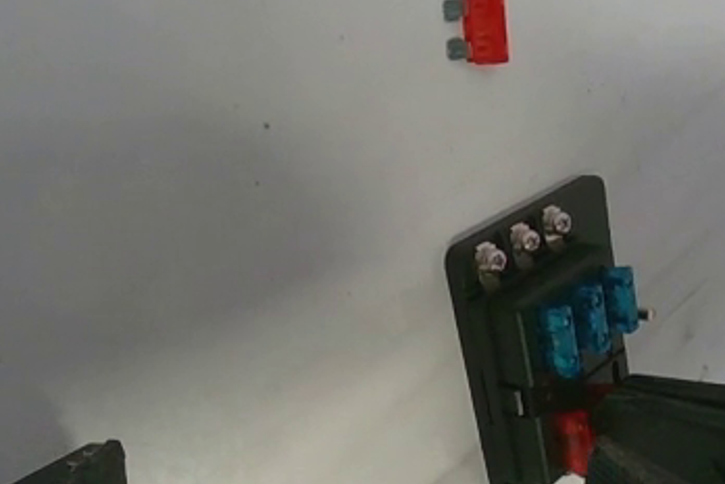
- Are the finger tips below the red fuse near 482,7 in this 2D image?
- Yes.
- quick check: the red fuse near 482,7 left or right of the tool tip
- I'd say right.
